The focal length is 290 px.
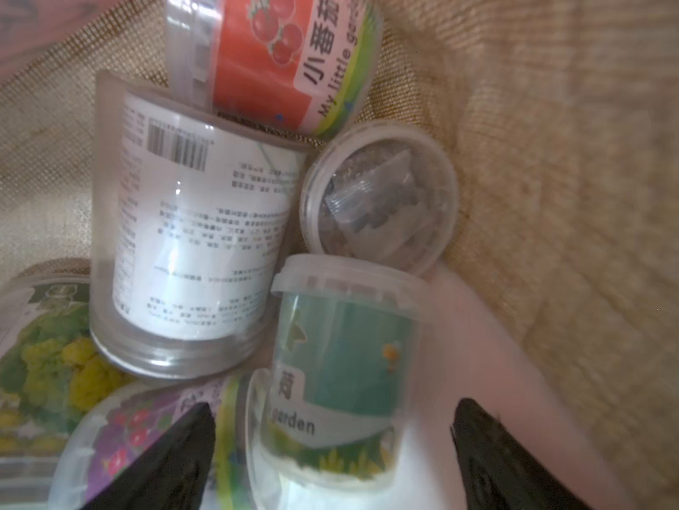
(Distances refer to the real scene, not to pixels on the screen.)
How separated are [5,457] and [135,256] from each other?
0.246ft

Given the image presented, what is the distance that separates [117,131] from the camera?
0.101 meters

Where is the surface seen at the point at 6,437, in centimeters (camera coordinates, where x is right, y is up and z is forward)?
(-11.8, -6.0, 9.8)

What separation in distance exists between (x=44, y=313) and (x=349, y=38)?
0.556ft

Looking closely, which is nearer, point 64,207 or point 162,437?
point 162,437

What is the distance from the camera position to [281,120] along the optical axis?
11.4 centimetres

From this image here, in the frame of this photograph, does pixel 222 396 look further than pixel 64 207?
No

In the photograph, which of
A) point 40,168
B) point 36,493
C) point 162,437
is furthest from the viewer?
point 40,168

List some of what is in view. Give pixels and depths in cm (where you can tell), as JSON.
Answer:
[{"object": "teal jar", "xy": [337, 367]}, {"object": "small cup", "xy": [377, 199]}, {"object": "tomato jar", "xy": [276, 57], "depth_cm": 9.6}]

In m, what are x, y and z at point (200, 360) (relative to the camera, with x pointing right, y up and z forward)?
(-0.062, -0.043, 0.124)

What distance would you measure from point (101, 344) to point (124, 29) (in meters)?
0.124

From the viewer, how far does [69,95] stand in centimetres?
12.4

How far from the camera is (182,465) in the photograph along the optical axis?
7.6 cm

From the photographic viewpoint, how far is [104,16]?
0.113 meters

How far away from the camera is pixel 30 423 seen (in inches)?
4.10

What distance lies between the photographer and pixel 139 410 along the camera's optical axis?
11.3 cm

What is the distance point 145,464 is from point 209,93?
0.108m

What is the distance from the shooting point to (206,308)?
0.387 ft
